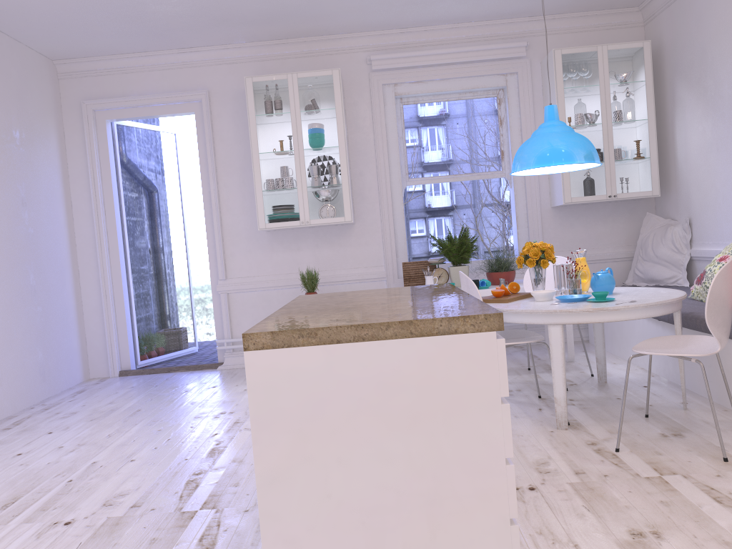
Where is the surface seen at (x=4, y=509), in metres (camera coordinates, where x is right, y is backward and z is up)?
(-1.61, -2.82, -1.04)

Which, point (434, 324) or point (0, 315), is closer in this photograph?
point (434, 324)

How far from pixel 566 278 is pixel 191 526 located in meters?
2.55

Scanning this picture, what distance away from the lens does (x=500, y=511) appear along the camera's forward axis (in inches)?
62.9

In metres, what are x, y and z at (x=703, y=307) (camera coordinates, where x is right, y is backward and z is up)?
(2.06, -3.88, -0.20)

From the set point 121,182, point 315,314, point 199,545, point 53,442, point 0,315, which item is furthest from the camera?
point 121,182

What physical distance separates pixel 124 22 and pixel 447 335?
178 inches

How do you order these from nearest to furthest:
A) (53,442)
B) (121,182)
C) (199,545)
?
(199,545)
(53,442)
(121,182)

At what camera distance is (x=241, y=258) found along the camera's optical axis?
586 centimetres

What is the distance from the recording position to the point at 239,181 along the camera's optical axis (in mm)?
5828

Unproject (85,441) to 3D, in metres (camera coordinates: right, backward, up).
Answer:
(-1.69, -3.81, -1.00)

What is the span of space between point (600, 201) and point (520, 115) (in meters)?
1.06

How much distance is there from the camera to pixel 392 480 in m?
1.60

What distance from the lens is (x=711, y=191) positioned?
15.7 feet

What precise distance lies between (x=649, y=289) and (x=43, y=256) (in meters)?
4.65

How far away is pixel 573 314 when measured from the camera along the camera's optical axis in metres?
3.20

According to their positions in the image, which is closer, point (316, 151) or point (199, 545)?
point (199, 545)

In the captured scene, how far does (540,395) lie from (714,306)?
1.42 m

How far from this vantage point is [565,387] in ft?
10.7

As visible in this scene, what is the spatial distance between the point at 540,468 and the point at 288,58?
4.36 meters

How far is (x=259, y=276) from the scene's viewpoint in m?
5.87

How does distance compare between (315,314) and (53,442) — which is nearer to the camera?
(315,314)

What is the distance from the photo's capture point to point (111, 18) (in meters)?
4.87
